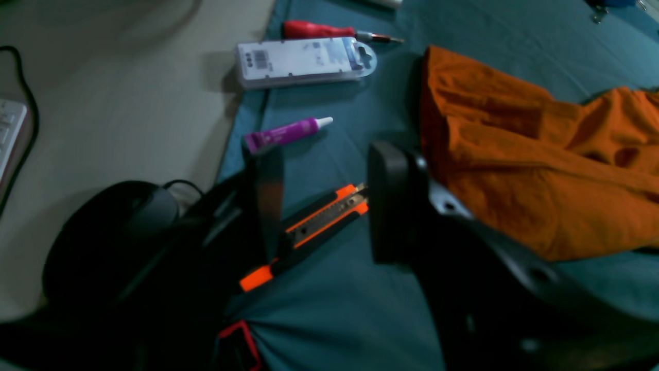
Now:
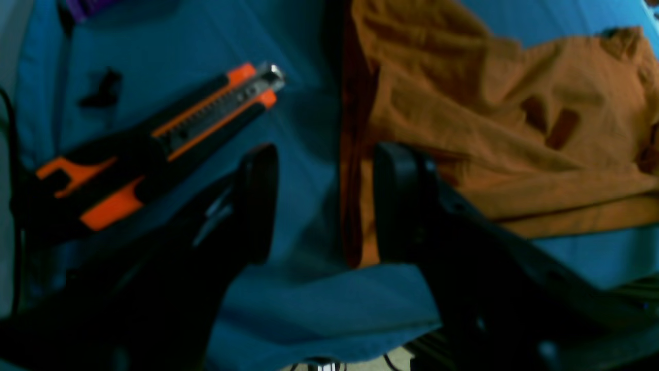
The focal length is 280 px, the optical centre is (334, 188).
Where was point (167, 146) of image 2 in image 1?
[293, 238]
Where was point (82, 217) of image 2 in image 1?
[240, 281]
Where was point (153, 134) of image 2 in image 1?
[286, 230]
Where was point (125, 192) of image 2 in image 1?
[265, 268]
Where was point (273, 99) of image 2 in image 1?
[365, 208]
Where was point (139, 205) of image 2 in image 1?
[271, 277]
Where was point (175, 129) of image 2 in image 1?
[299, 227]
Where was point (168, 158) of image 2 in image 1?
[293, 247]
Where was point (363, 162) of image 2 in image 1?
hidden
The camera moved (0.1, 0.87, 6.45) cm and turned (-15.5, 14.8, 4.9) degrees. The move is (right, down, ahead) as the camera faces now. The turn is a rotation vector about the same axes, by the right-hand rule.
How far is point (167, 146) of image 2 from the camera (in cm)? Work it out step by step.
Match in image 1: (293, 238)
Lens distortion: small
Without the rotation = (293, 238) rotated by (15.5, -14.8, -4.9) degrees = (217, 169)
Disparity in x = 217 − 167 = 50 px
Pixels from centre = 217 − 334 = -117 px
Depth = (focal length × move right − pixels from centre × move ahead) ÷ disparity = (280 × 0.1 − (-117) × 6.45) ÷ 50 = (28 − (-754.65)) ÷ 50 = 782.65 ÷ 50 = 15.7 cm
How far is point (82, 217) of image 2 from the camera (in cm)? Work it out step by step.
Match in image 1: (240, 281)
Lens distortion: small
Without the rotation = (240, 281) rotated by (15.5, -14.8, -4.9) degrees = (164, 219)
Disparity in x = 164 − 82 = 82 px
Pixels from centre = 164 − 334 = -170 px
Depth = (focal length × move right − pixels from centre × move ahead) ÷ disparity = (280 × 0.1 − (-170) × 6.45) ÷ 82 = (28 − (-1096.5)) ÷ 82 = 1124.5 ÷ 82 = 13.7 cm
